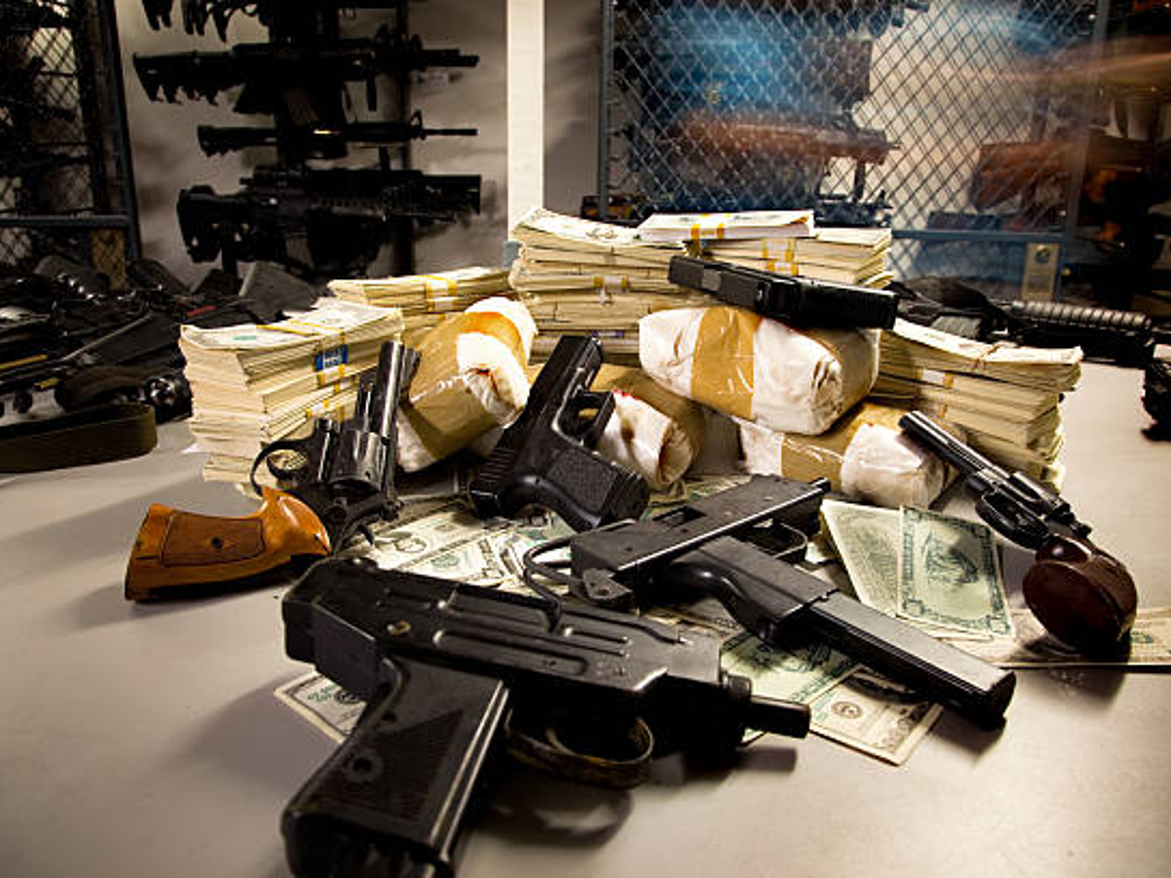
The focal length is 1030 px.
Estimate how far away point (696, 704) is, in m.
0.430
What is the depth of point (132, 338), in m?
1.001
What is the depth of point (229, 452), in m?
0.718
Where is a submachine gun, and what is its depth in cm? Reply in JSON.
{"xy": [765, 588], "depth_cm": 51.4}
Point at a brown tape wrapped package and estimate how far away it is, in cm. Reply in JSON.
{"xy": [758, 366], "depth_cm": 70.3}
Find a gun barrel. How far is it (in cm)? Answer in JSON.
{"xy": [948, 446], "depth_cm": 66.8}
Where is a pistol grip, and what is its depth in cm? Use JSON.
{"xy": [218, 545], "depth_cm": 56.7}
